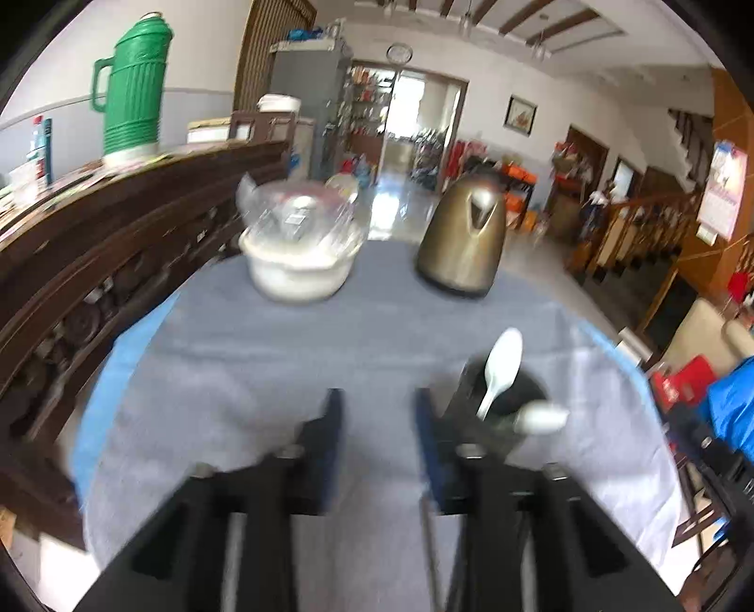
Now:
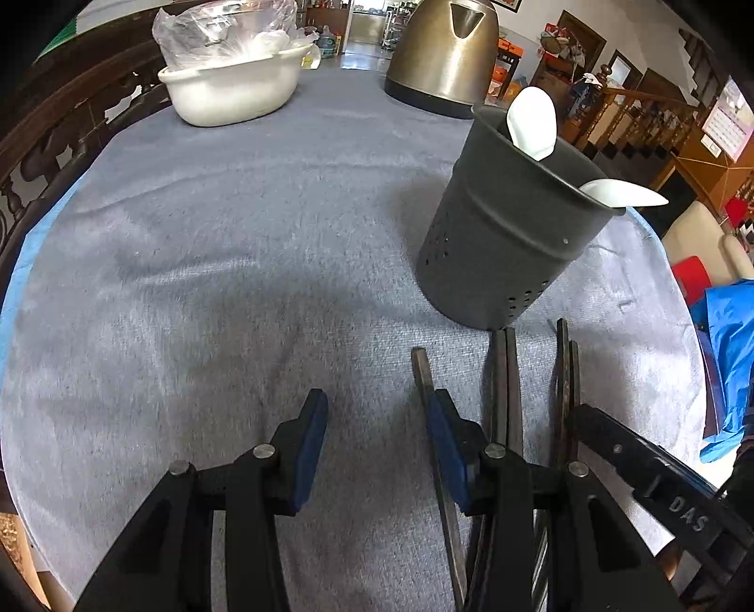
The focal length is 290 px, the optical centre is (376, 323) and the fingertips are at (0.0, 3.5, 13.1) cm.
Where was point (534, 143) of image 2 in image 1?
[501, 383]
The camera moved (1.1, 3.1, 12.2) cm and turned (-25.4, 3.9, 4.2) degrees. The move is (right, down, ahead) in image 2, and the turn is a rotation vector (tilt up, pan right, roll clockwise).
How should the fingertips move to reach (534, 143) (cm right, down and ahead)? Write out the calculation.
Same point in image 1: (501, 383)
Lens distortion: too large to triangulate
Depth by eye ≈ 11.1 cm
Right of the camera ≈ 8.1 cm
Down from the camera ≈ -9.3 cm
Offset = (right, down, depth) − fingertips = (8.1, -9.3, 11.1) − (0.0, 3.5, 13.1) = (8.1, -12.8, -2.0) cm
Would the fingertips close on that exact spot? no
